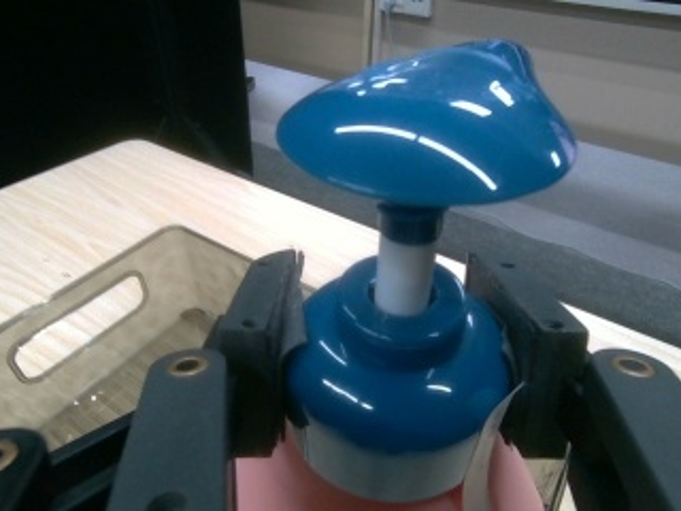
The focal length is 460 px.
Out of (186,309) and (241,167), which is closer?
(186,309)

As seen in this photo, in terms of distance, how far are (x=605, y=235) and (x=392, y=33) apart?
3.293 feet

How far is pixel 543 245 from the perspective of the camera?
157.4 cm

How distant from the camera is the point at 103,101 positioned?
1198 mm

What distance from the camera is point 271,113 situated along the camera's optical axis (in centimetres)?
235.1

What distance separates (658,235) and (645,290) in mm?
331

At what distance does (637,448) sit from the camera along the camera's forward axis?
52 mm

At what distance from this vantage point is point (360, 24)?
1529mm

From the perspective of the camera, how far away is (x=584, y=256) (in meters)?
1.532

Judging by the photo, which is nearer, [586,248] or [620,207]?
[586,248]

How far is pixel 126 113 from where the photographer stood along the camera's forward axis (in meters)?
1.280

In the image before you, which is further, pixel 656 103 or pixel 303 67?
pixel 303 67

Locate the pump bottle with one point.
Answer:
[399, 420]

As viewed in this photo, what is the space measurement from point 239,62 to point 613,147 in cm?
111.4

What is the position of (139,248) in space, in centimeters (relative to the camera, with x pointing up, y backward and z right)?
(0.5, -29.1, -12.7)

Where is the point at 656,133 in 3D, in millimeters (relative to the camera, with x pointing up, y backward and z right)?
(341, -1285, 880)

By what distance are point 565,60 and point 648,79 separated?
21.6 cm

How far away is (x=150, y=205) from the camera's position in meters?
0.466
